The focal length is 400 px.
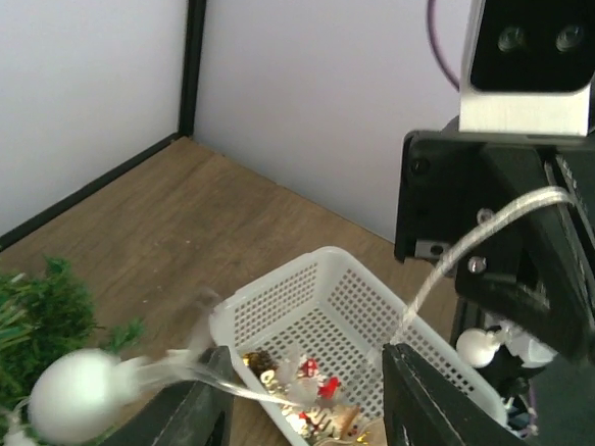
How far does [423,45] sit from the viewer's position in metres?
0.693

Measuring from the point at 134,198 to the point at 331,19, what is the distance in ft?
1.642

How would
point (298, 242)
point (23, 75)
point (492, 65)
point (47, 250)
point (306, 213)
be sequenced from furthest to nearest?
1. point (306, 213)
2. point (298, 242)
3. point (47, 250)
4. point (23, 75)
5. point (492, 65)

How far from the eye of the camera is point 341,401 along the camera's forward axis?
1.894 feet

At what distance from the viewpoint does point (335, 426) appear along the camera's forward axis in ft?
1.760

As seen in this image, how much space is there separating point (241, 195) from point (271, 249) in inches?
6.16

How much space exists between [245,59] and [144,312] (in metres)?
0.555

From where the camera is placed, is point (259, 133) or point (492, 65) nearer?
point (492, 65)

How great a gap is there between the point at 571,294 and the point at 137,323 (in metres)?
0.382

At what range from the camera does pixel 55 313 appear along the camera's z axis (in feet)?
0.826

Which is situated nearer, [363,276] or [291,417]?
[291,417]

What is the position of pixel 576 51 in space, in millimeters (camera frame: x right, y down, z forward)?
(97, -60, 136)

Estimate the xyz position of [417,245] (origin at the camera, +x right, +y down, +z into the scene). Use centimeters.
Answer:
(5.9, 1.1, 19.4)

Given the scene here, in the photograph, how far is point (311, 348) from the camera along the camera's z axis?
627 millimetres

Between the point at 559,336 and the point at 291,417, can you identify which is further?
the point at 291,417

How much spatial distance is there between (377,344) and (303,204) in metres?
0.360

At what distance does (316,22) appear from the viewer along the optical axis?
2.454 ft

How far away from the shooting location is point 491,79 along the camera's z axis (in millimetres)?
149

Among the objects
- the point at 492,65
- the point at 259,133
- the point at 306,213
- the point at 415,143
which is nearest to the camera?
the point at 492,65

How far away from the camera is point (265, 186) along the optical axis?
0.894m

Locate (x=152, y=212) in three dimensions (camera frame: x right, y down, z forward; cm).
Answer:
(-27.2, -1.9, 75.5)

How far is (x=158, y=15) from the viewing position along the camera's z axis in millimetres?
747

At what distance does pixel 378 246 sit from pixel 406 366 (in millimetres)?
785
